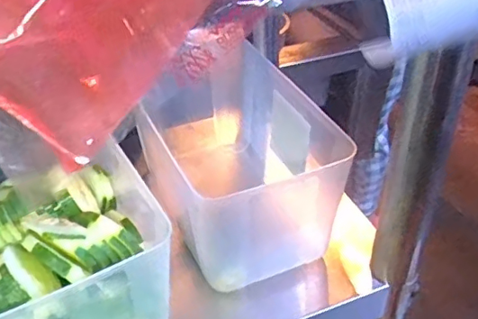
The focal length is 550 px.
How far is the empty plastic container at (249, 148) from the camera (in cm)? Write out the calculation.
Edges: (229, 54), (321, 256)
True size ≈ 19.3 cm
Size in the image = sqrt((321 - 229)^2 + (256 - 54)^2) = 222 px
Depth = focal length * true size / size in the image = 550 * 19.3 / 222 = 47.8 cm
